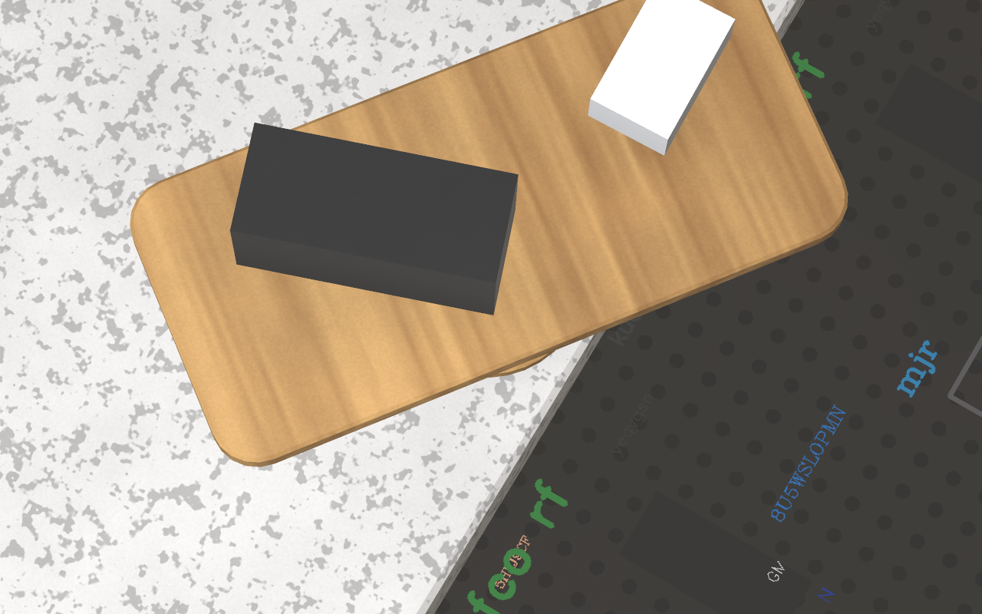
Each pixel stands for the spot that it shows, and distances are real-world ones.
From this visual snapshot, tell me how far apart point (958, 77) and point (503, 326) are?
962mm

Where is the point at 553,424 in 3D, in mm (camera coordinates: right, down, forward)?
(32, 59, 1869)

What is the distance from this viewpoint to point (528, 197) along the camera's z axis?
100.3 centimetres

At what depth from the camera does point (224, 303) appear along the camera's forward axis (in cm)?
99.4

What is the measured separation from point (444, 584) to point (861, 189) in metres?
0.876

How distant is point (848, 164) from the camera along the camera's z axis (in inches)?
75.00

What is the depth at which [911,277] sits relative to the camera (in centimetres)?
189.1

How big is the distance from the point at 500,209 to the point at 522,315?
40 millimetres

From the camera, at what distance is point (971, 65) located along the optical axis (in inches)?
75.57

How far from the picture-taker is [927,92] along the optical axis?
191.6cm

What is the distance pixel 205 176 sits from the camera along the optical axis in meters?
1.003

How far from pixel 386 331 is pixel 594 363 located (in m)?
0.887

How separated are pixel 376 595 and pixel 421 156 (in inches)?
5.88

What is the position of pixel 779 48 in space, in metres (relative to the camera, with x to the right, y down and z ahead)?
(0.079, -0.071, 1.015)

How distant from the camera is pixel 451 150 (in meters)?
1.006

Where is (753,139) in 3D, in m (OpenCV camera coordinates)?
(0.072, -0.046, 1.008)

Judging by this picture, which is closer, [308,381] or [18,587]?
[308,381]

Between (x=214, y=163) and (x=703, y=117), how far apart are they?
5.29 inches

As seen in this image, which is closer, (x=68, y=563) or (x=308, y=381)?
(x=308, y=381)

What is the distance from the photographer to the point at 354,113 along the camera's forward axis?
1.008 metres
